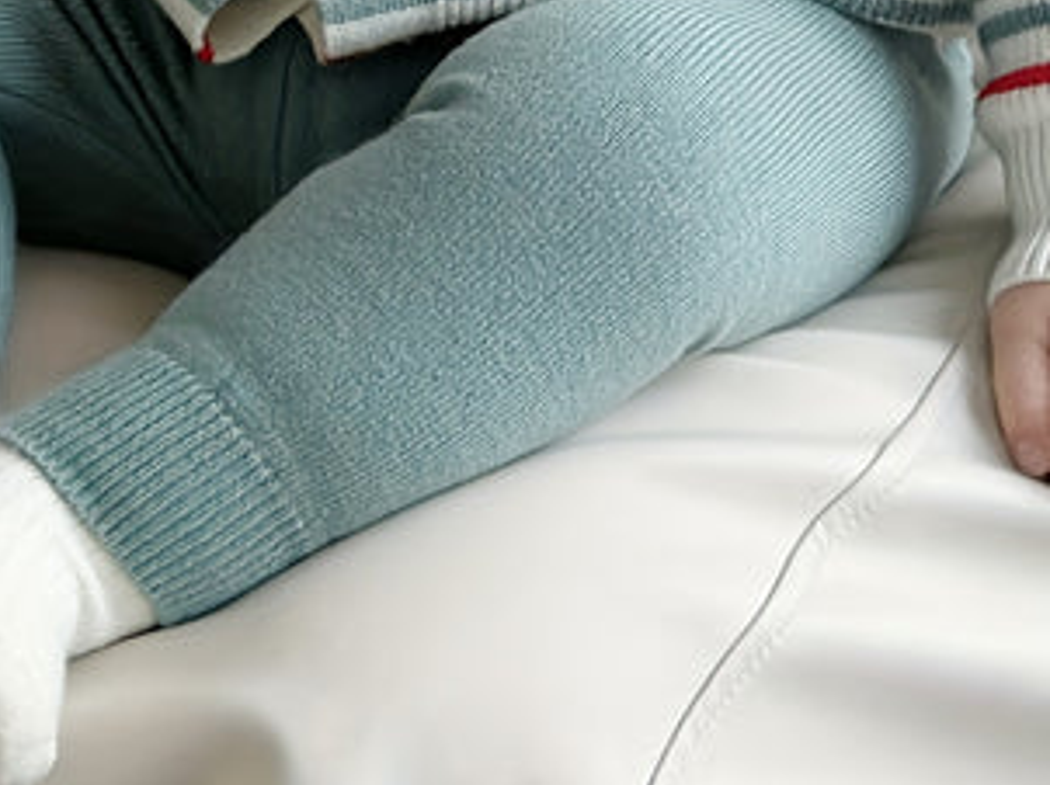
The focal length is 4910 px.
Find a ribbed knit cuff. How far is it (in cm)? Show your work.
Position in the image: (165, 481)
Endpoints: (57, 390), (272, 574)
Span in pixels = sqrt((272 - 57)**2 + (574 - 390)**2) = 283 px
True span ~ 7.4 cm
Depth = focal length * true span / span in pixels = 4910 * 7.4 / 283 = 128.4 cm
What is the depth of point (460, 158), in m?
1.347
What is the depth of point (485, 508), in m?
1.292
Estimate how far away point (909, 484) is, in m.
1.324
